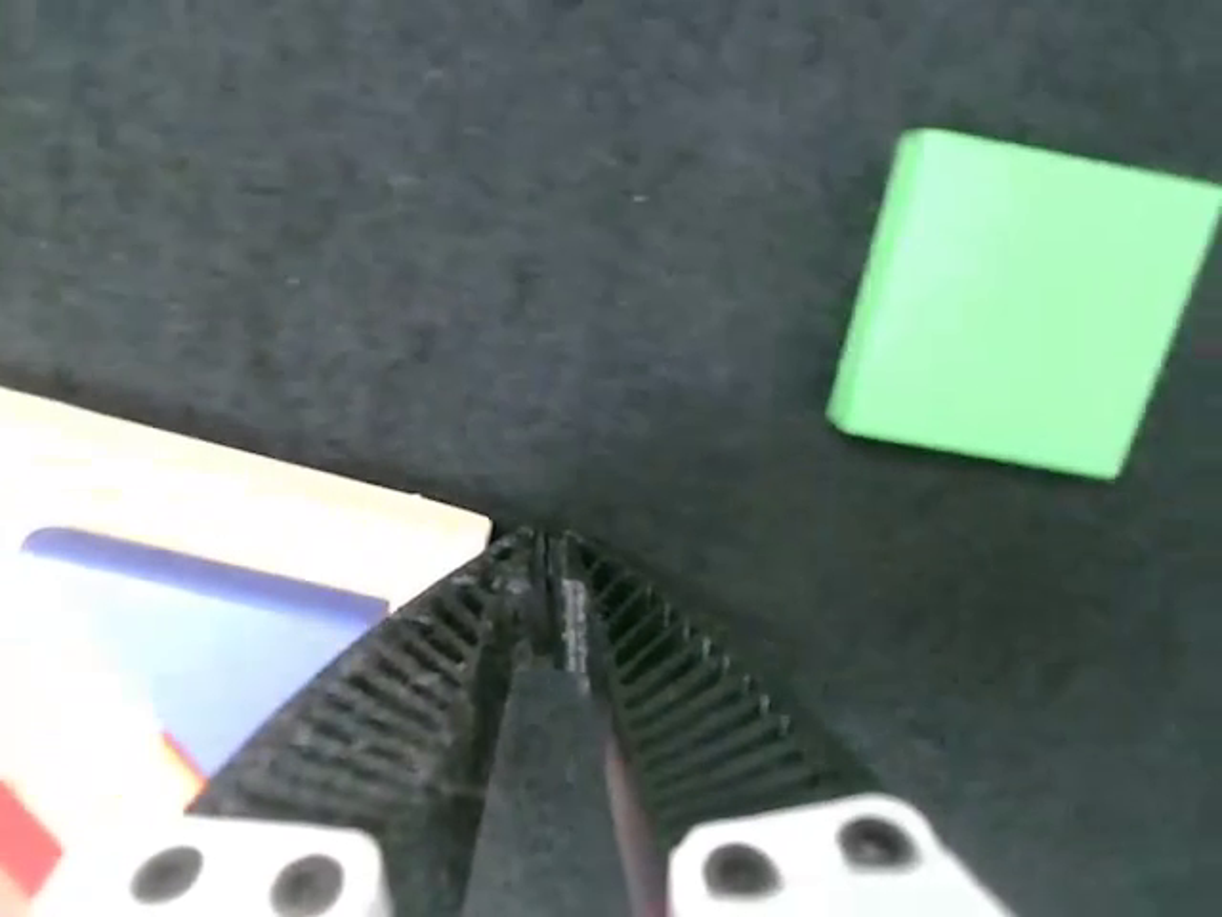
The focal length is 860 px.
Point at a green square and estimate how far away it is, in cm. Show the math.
Pixel: (1012, 308)
Opposite edges: (863, 275), (1172, 337)
Apparent size = sqrt((1172 - 863)^2 + (337 - 275)^2) = 315 px
Physical size ≈ 3.7 cm
Depth = focal length * physical size / apparent size = 860 * 3.7 / 315 = 10.1 cm
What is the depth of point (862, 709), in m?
0.13
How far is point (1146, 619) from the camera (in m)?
0.12
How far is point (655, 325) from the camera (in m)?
0.11
